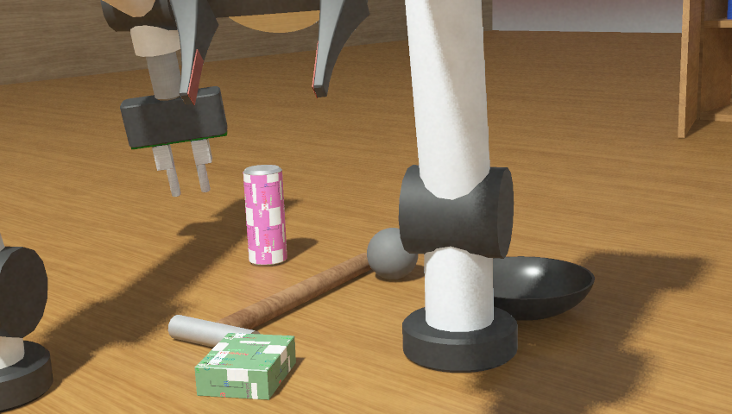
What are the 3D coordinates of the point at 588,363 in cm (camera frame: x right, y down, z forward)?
(22.2, 15.6, 97.4)

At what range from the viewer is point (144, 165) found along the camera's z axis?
211.8 cm

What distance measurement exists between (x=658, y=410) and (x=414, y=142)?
4.766ft

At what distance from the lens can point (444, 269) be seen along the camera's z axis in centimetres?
96.5

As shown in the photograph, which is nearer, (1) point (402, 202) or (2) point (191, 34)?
(2) point (191, 34)

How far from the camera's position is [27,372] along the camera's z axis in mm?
921

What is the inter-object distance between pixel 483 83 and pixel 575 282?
1.127 ft

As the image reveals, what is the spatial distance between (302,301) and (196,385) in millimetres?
259

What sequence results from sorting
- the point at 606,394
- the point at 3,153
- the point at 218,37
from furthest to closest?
1. the point at 218,37
2. the point at 3,153
3. the point at 606,394

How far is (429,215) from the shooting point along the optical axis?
0.945m

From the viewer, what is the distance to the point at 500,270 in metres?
1.196

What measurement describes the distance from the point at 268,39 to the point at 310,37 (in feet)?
0.956

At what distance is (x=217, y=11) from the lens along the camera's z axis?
0.558m

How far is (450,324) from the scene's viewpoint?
3.200 ft

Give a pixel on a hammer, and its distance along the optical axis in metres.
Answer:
(266, 306), 1.112 metres

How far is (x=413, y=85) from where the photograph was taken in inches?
36.18

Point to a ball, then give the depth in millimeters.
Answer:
(389, 255), 1228 millimeters

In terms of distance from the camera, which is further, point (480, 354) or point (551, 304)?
point (551, 304)

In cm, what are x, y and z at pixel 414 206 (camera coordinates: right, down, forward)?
(4.7, 0.0, 95.0)
